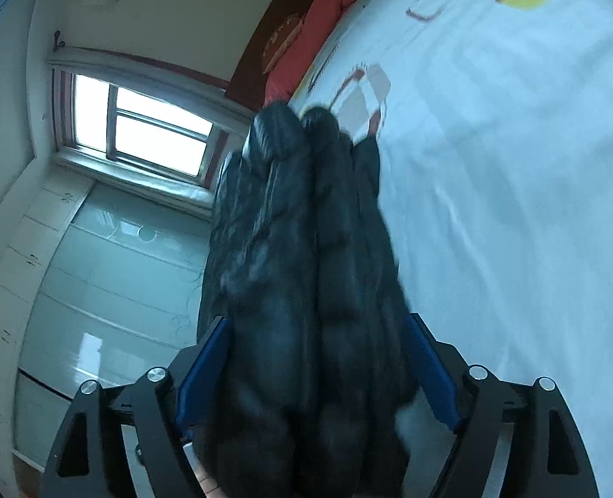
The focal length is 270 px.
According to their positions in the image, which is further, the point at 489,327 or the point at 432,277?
the point at 432,277

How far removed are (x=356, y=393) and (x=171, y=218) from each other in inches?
105.57

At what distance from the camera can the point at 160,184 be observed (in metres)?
2.158

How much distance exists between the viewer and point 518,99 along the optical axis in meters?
0.093

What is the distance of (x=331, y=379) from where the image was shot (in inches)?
3.97

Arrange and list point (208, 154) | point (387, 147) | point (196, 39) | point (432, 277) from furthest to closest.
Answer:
point (208, 154), point (196, 39), point (387, 147), point (432, 277)

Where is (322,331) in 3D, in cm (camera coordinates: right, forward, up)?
(0.7, 11.4, -3.6)

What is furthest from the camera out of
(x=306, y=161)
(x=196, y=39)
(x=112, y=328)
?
(x=112, y=328)

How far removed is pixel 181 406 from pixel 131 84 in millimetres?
2100

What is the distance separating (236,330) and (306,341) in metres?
0.034

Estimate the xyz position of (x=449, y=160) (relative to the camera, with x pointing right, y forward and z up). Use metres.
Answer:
(0.087, 0.140, 0.055)

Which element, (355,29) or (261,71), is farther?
(261,71)

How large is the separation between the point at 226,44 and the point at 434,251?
185.3cm

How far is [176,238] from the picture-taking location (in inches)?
90.67

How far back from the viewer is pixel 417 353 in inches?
3.62

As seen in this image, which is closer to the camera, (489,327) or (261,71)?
(489,327)

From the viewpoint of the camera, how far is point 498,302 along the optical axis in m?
0.090

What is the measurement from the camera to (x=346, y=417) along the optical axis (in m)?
0.090

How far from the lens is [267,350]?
0.341 ft

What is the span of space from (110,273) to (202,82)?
1.712 meters

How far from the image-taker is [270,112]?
0.185m

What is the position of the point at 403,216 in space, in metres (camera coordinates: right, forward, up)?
(0.064, 0.167, 0.022)

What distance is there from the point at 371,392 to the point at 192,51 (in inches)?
79.21
